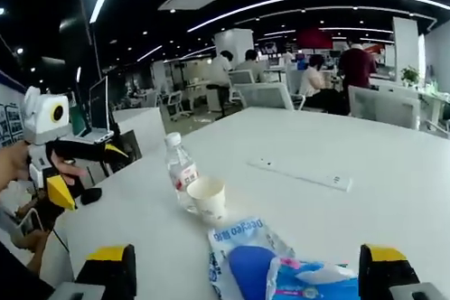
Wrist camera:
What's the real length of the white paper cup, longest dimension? 9.5 cm
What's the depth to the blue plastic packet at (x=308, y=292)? 18.1 cm
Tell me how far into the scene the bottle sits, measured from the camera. 36.5 cm
